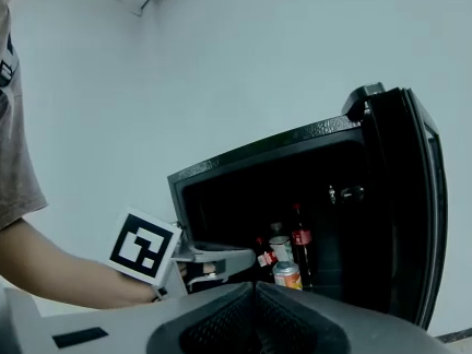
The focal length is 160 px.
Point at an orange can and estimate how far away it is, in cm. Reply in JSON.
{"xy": [285, 274], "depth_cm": 35.8}
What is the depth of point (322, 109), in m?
0.518
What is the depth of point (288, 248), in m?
0.519
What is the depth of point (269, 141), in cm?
22.2
